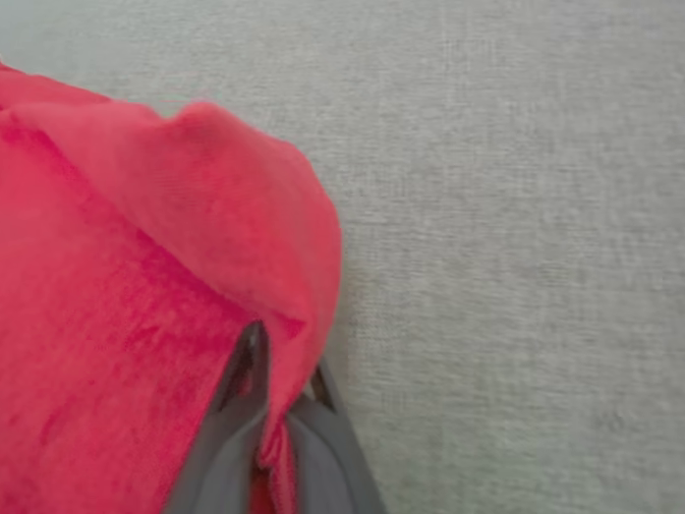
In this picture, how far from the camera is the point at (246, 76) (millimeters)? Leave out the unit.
205

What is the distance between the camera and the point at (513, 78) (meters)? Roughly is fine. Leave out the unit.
0.19

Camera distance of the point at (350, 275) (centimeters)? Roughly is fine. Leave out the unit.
14

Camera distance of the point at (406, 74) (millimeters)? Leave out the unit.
193

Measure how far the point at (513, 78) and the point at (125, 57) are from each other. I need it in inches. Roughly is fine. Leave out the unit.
7

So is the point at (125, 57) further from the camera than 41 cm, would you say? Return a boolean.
False

